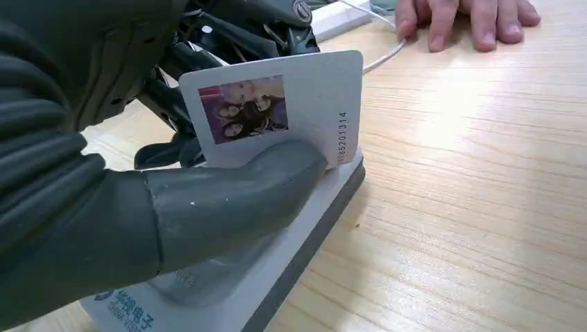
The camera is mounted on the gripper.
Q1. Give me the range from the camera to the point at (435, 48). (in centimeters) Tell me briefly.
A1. From where the picture was taken, the point at (435, 48) is about 25.6 centimeters away.

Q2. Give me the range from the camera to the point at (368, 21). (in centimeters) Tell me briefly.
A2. From where the picture was taken, the point at (368, 21) is about 36.9 centimeters away.

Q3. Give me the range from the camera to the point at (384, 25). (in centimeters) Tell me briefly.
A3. From where the picture was taken, the point at (384, 25) is about 34.2 centimeters away.

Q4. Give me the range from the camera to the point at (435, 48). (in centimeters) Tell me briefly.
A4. From where the picture was taken, the point at (435, 48) is about 25.6 centimeters away.

